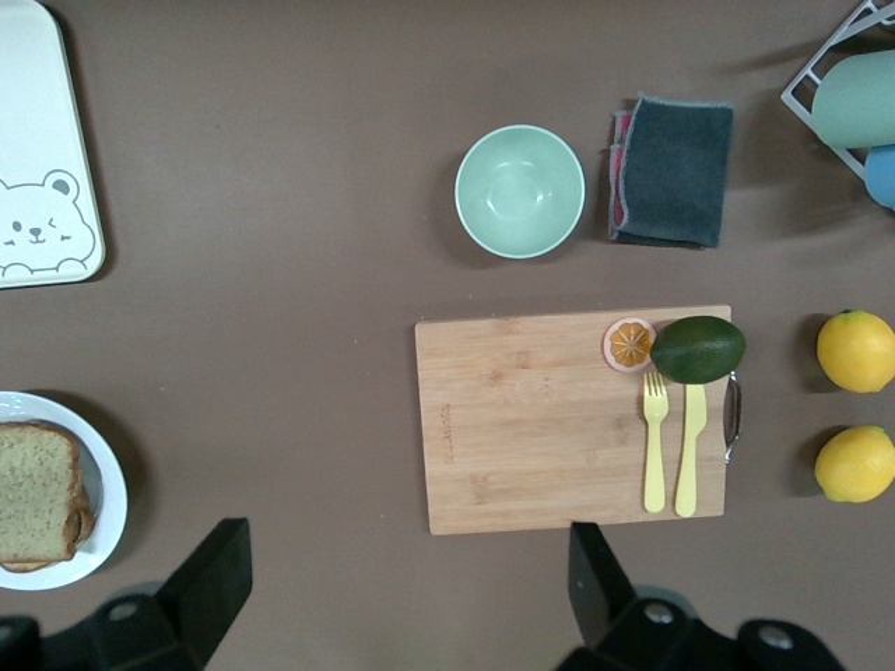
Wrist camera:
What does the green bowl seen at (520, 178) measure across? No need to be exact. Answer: 120 mm.
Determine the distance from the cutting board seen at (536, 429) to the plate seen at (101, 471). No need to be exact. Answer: 464 mm.
